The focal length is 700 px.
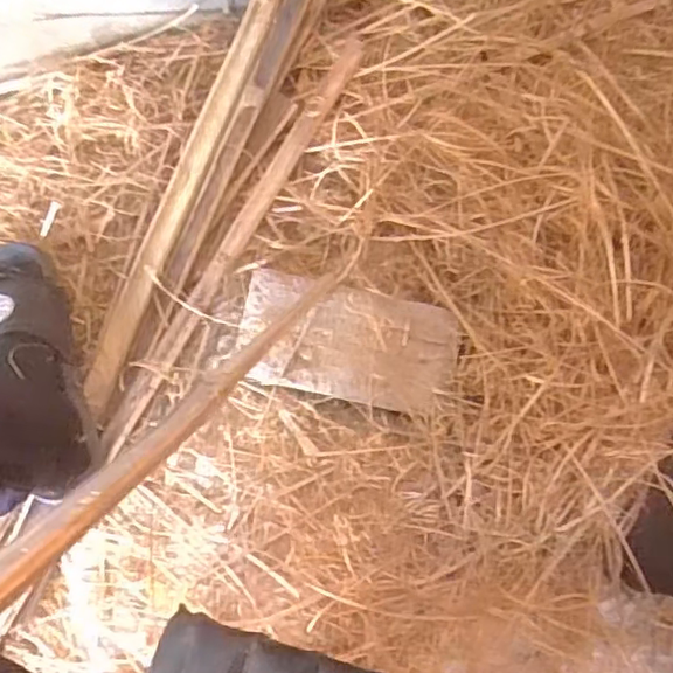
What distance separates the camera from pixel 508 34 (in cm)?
75.8

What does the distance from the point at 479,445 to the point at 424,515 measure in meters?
0.084

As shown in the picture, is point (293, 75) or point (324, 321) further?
point (293, 75)

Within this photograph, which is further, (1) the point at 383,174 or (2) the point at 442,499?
(1) the point at 383,174

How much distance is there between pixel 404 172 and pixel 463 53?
0.150 meters

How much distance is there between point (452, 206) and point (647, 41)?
0.317 metres

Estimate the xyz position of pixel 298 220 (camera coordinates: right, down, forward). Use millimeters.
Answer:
(-40, -124, 747)

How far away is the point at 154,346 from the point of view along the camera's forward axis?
0.696 metres

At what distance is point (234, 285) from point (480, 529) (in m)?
0.341

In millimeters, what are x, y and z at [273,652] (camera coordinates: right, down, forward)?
(-44, 224, 497)

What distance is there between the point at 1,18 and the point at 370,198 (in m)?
0.392

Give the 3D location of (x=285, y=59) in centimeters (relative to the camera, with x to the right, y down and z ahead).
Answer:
(-5.4, -29.3, 74.2)

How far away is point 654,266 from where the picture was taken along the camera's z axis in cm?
70.0

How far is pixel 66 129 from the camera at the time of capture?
0.729 meters

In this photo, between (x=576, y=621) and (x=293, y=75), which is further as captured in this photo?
(x=293, y=75)

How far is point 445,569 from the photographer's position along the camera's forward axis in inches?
25.46

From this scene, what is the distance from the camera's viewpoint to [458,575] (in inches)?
25.13

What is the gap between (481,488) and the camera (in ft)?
2.101

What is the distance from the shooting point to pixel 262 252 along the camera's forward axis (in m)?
0.736

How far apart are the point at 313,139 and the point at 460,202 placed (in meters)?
0.169

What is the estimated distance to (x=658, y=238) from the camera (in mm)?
699
